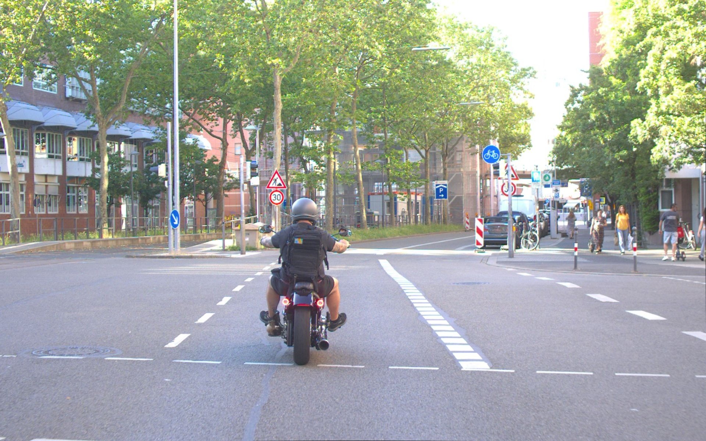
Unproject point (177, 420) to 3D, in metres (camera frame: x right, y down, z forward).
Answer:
(-1.24, 1.46, 9.05)

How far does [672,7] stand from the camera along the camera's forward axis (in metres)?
39.2

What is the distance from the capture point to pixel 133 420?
29.9ft

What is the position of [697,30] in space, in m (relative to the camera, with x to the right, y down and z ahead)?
(10.82, -5.75, 39.32)

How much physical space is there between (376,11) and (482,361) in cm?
4692

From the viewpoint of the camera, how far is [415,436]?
855 centimetres

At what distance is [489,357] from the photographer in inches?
504

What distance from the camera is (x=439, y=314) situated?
57.8 ft

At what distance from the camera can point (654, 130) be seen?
128 ft

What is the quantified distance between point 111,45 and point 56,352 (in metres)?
47.0

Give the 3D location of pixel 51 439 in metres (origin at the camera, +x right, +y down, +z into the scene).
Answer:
(-1.97, 1.47, 8.30)

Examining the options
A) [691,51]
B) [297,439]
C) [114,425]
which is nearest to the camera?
[297,439]

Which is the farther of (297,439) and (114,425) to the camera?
(114,425)

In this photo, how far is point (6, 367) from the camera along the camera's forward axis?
11.9 meters

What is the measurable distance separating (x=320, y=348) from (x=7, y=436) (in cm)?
384

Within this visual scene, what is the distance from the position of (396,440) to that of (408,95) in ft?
214

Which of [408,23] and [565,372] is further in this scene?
[408,23]

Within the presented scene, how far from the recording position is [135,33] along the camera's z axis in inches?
2433

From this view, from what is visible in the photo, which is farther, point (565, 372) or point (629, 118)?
point (629, 118)

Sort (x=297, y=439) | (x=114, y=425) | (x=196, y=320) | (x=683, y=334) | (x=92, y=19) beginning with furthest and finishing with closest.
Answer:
(x=92, y=19) > (x=196, y=320) > (x=683, y=334) > (x=114, y=425) > (x=297, y=439)

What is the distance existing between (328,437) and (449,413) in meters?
1.33

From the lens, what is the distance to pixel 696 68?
40538mm

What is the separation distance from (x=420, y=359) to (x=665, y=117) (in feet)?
81.5
